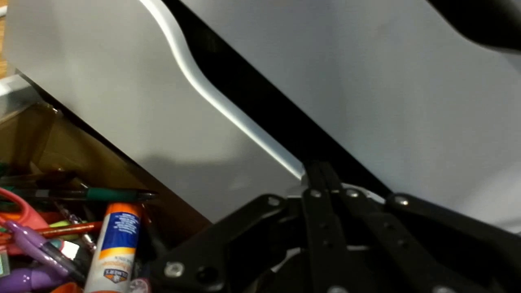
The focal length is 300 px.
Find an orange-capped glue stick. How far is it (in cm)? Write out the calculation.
Position in the image: (112, 259)
Edges: (97, 246), (134, 253)
Apparent span = √((134 − 97)² + (253 − 246)²) = 38 px
Real span ≈ 2.6 cm
Depth = focal length × real span ÷ apparent span = 300 × 2.6 ÷ 38 = 20.5 cm
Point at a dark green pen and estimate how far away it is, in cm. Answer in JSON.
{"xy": [103, 194], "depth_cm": 23.6}
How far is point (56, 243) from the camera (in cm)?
22.5
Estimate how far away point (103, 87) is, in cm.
18.8
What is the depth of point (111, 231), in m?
0.220
